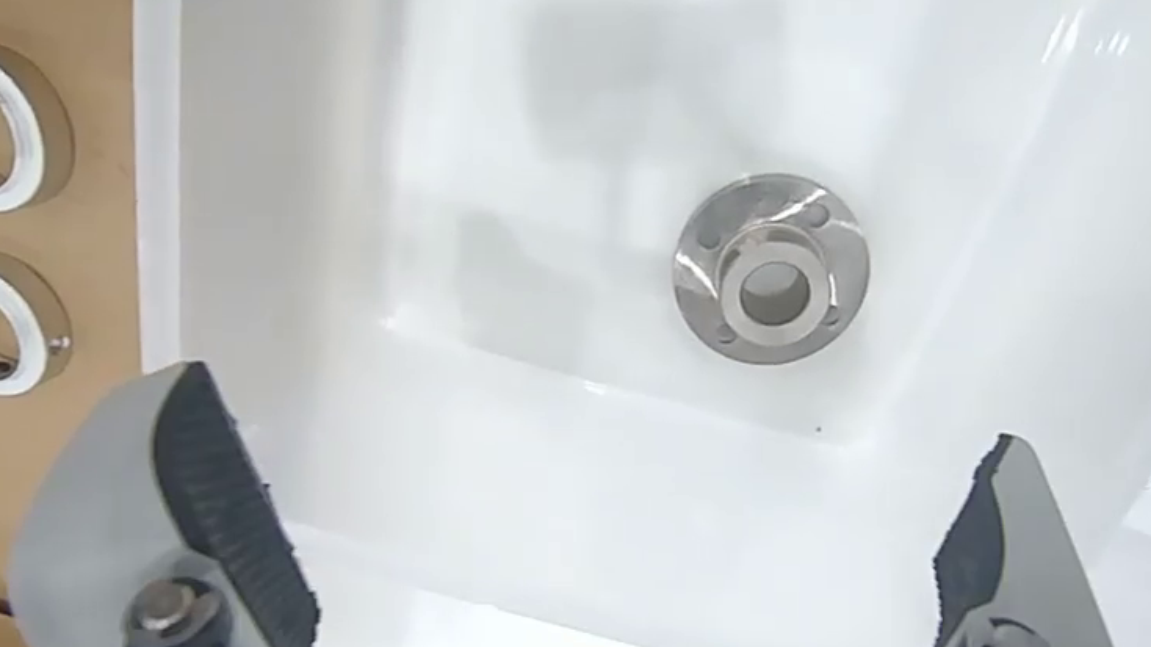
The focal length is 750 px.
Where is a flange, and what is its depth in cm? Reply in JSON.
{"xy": [719, 254], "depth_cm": 21.2}
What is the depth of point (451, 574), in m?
0.289
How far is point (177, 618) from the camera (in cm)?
7.6
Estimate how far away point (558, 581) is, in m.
0.288
